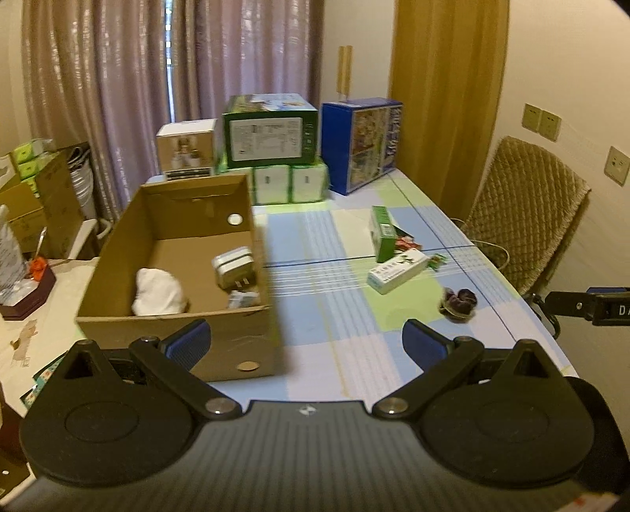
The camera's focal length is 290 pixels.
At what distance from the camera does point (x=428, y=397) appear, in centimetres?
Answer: It's roughly 6.1 cm from the lens.
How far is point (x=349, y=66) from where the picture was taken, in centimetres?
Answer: The depth is 103.0 cm.
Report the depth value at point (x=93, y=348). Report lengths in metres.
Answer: Estimated at 0.073 m.
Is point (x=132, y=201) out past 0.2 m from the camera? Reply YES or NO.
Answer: YES
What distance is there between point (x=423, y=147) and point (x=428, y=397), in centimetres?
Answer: Somewhere around 102.9 cm.
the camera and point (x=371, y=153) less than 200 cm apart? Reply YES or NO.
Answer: YES
